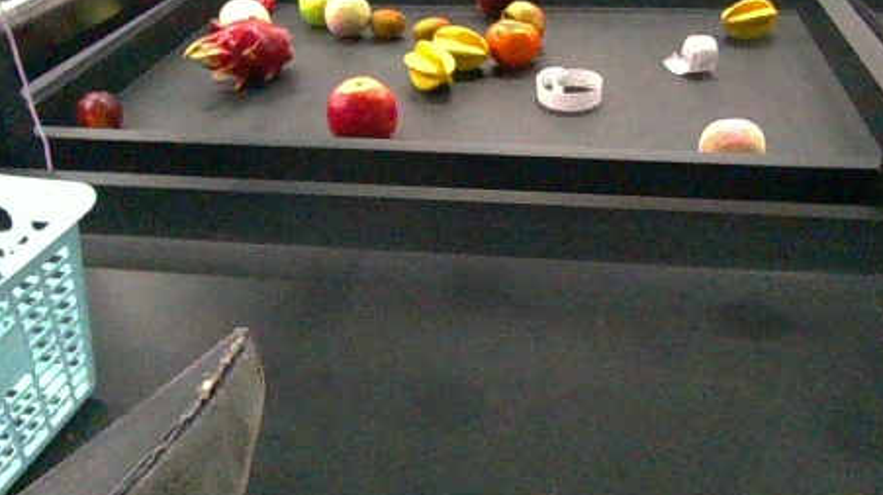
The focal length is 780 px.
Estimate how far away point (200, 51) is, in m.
1.164
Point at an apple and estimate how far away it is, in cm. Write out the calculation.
Pixel: (363, 110)
Opposite edges: (327, 107), (396, 107)
Apparent size = 396 − 327 = 69 px
Real size ≈ 9.0 cm
Depth = focal length × real size ÷ apparent size = 780 × 9.0 ÷ 69 = 101.7 cm
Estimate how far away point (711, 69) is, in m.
1.248
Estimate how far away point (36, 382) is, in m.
0.578
